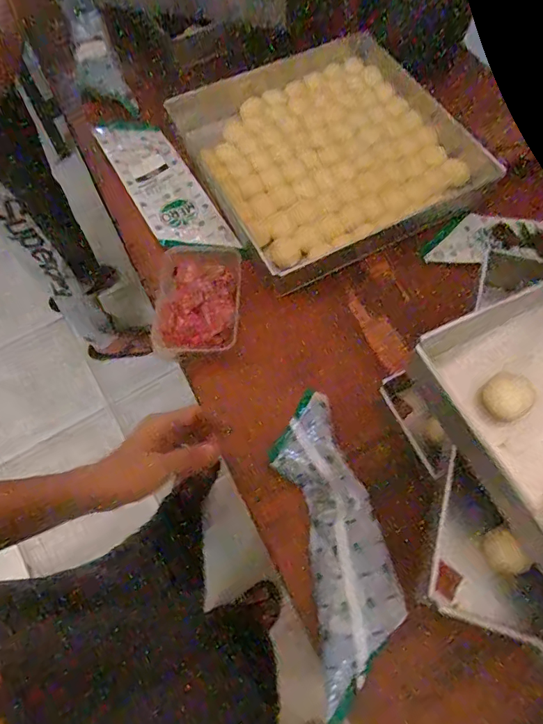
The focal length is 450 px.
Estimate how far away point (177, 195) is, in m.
0.751
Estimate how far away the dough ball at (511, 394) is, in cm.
45.0
